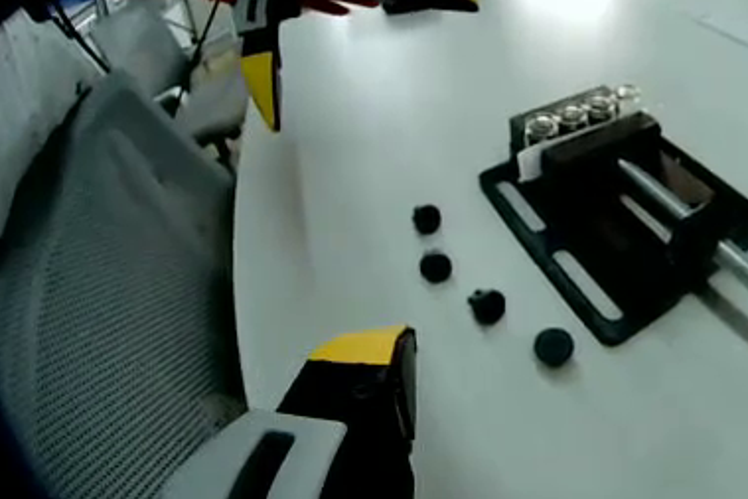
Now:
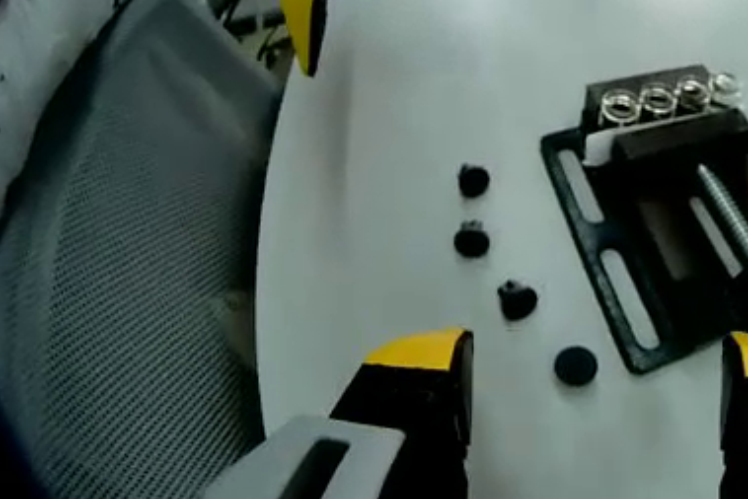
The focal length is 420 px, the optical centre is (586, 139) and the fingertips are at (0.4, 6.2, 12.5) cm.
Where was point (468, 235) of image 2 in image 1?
[431, 260]
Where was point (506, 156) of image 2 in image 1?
[450, 193]
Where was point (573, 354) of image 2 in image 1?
[549, 336]
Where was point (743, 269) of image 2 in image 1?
[673, 232]
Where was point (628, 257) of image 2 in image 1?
[576, 252]
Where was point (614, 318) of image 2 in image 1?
[577, 302]
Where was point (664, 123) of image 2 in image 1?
[580, 133]
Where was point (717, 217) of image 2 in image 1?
[644, 202]
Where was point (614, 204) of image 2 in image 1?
[552, 211]
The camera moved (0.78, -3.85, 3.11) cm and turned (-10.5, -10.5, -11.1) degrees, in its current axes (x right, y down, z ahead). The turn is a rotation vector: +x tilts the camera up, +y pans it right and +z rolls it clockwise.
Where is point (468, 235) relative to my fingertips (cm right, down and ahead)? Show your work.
Match in image 1: (431, 260)
Lens distortion: large, but it has little effect on this depth
Without the rotation = (431, 260) rotated by (10.5, 10.5, 11.1) degrees = (505, 154)
Disparity in y = 154 - 235 = -81 px
Pixels from centre = 154 - 139 = 15 px
Depth = (focal length · move down - pixels from centre · move ahead) / disparity = (420 · (-3.85) - 15 · 3.11) / (-81) = (-1617 - 46.65) / (-81) = -1663.65 / (-81) = 20.5 cm
Right of the camera ≈ -6.1 cm
Down from the camera ≈ 5.0 cm
From the fingertips = (right, down, depth) - fingertips = (-6.1, 5.0, 20.5) - (0.4, 6.2, 12.5) = (-6.5, -1.2, 8.0) cm
Between the fingers? no
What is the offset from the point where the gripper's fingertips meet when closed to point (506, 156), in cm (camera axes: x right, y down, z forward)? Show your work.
Match in image 1: (450, 193)
Lens distortion: small
Without the rotation = (450, 193) rotated by (10.5, 10.5, 11.1) degrees = (531, 97)
Disparity in y = 97 - 156 = -59 px
Pixels from centre = 97 - 139 = -42 px
Depth = (focal length · move down - pixels from centre · move ahead) / disparity = (420 · (-3.85) - (-42) · 3.11) / (-59) = (-1617 - (-130.62)) / (-59) = -1486.38 / (-59) = 25.2 cm
Right of the camera = (x - centre x) · depth / focal length = (506 - 586) · 25.2 / 420 = -4.8 cm
Down from the camera = (y - centre y) · depth / focal length = (156 - 139) · 25.2 / 420 = 1.0 cm
From the fingertips = (right, down, depth) - fingertips = (-4.8, 1.0, 25.2) - (0.4, 6.2, 12.5) = (-5.2, -5.2, 12.7) cm
Between the fingers? no
